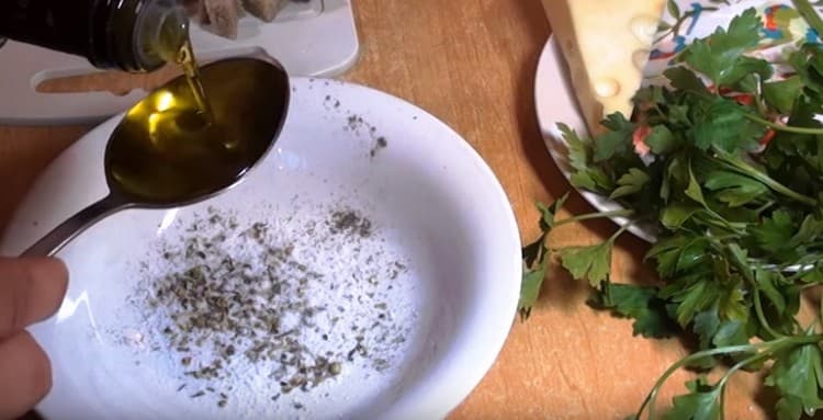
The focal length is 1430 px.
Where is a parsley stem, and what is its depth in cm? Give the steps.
Location: (595, 216)
Endpoints: (554, 224), (633, 211)
Span in pixels = √((633 − 554)² + (224 − 211)²) = 80 px
Physical span ≈ 3.0 cm
Depth = focal length × physical span / span in pixels = 1430 × 3.0 / 80 = 53.6 cm
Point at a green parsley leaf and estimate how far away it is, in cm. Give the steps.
Location: (538, 258)
Endpoints: (522, 318), (563, 194)
Span in pixels = √((563 − 522)² + (318 − 194)²) = 131 px
Physical span ≈ 4.8 cm
Depth = focal length × physical span / span in pixels = 1430 × 4.8 / 131 = 52.4 cm
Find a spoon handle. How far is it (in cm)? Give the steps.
Location: (74, 227)
Endpoints: (21, 256), (119, 199)
Span in pixels = √((119 − 21)² + (256 − 199)²) = 113 px
Physical span ≈ 4.0 cm
Depth = focal length × physical span / span in pixels = 1430 × 4.0 / 113 = 50.6 cm
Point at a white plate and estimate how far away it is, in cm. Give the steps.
Location: (570, 115)
Endpoints: (543, 47), (646, 240)
Span in pixels = √((646 − 543)² + (240 − 47)²) = 219 px
Physical span ≈ 8.9 cm
Depth = focal length × physical span / span in pixels = 1430 × 8.9 / 219 = 58.1 cm
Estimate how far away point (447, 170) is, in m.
0.524
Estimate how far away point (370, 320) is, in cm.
53.5
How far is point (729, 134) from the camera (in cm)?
51.5
